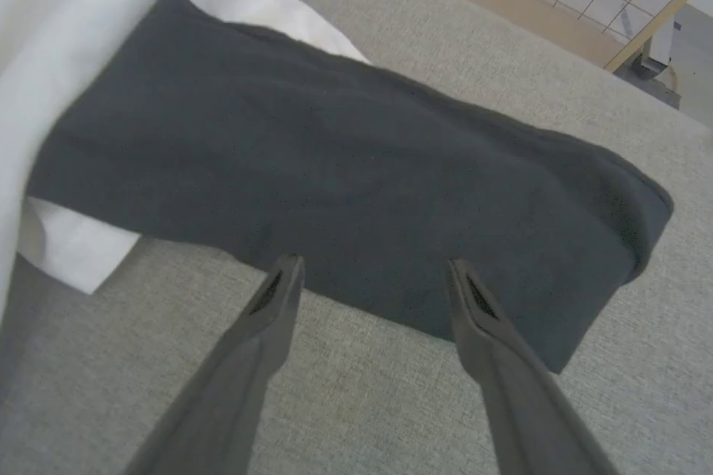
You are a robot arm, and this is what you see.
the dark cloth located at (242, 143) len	25.1 cm.
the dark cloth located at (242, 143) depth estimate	15.6 cm.
